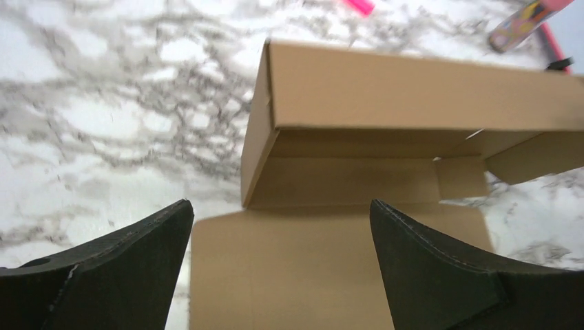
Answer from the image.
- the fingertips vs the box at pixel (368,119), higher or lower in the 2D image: lower
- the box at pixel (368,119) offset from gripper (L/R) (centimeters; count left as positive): -5.0
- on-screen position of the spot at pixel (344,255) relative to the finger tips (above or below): below
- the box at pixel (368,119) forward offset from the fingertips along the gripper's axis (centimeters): 5.1
